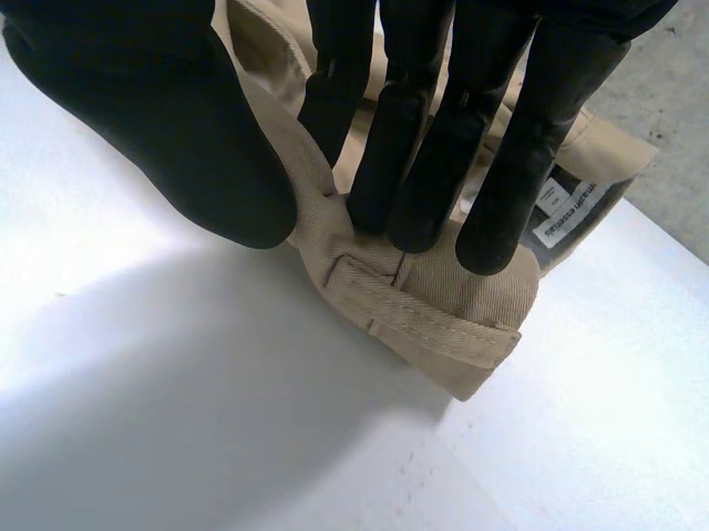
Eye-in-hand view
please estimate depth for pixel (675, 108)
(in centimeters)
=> About 51 cm.
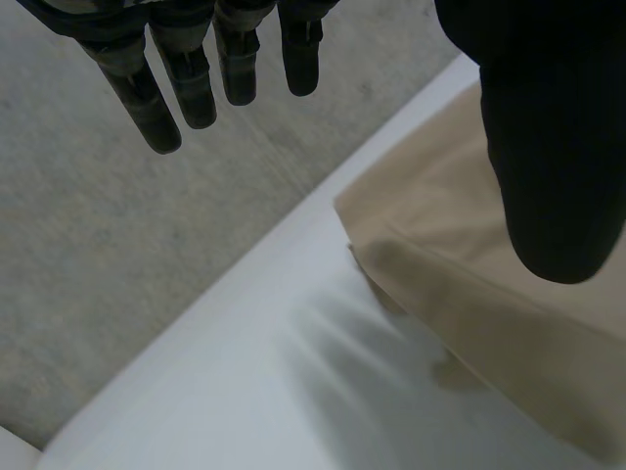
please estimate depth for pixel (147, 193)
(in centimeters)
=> About 59 cm.
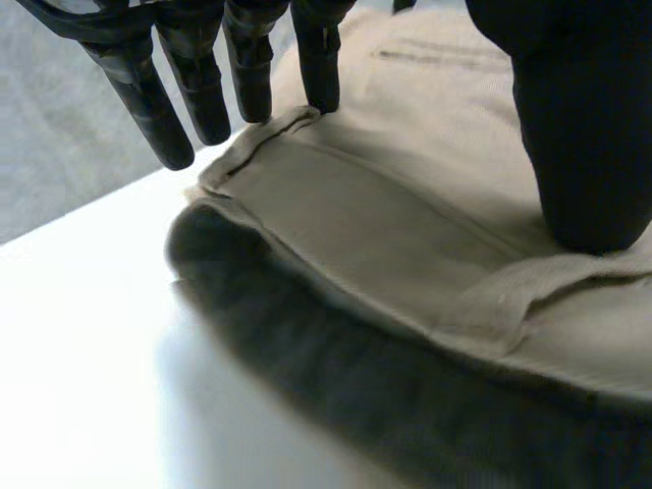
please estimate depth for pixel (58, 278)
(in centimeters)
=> About 41 cm.
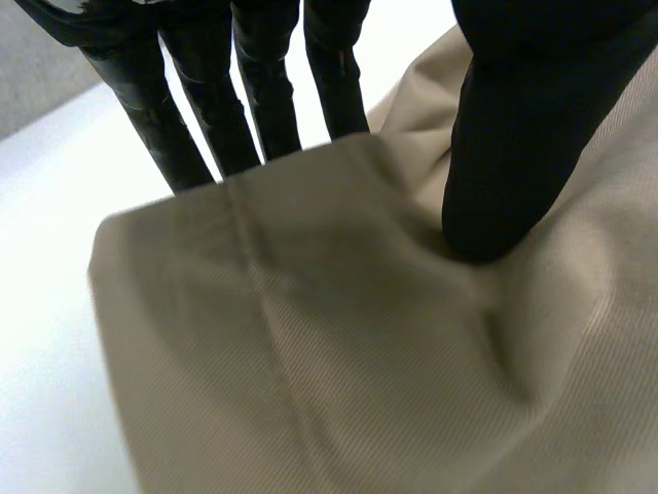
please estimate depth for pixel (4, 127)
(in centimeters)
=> About 50 cm.
